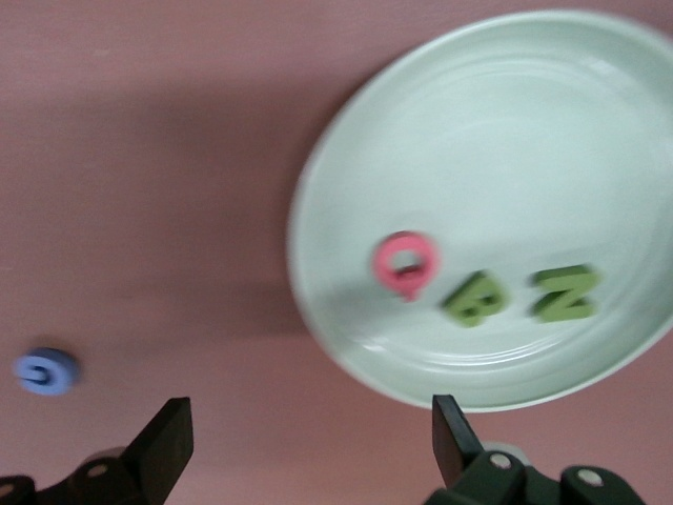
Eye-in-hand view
**Question:** where's the green letter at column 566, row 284 relative to the fingertips? xyz in cm, axes x forward, y left, z up
**Answer:** (5.1, -13.2, 4.4)

